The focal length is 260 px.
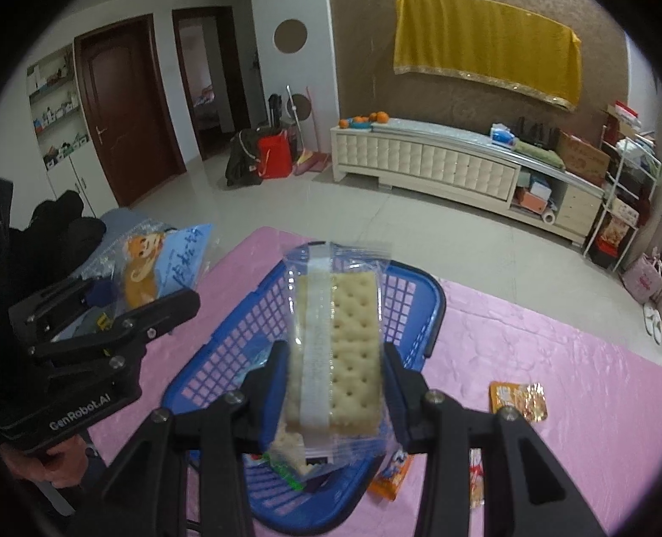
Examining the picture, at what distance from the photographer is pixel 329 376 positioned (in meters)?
0.105

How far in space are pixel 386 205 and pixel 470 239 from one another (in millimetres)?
490

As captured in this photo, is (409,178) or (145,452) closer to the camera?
(145,452)

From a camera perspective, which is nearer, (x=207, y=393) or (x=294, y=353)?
(x=294, y=353)

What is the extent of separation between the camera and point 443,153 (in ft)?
3.868

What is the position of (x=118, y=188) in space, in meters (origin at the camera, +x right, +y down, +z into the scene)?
(-1.933, -0.759, 1.693)

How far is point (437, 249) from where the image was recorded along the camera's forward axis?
1.090m

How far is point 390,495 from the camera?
0.575ft

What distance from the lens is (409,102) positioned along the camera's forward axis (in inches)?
53.22

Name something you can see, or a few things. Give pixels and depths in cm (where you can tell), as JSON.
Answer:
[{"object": "orange foil packet", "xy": [519, 399], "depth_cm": 23.2}, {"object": "blue basket", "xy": [417, 328]}, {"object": "pink tablecloth", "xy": [544, 332], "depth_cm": 29.9}]

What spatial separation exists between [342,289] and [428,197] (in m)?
1.456

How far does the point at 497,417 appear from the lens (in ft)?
0.194

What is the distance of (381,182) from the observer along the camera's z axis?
148.0cm

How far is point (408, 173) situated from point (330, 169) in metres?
0.629

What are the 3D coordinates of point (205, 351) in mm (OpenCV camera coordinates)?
(-116, 76, 212)

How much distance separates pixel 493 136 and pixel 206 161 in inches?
102.81

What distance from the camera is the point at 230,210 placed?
1.514 m

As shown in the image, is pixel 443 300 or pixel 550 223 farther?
pixel 550 223
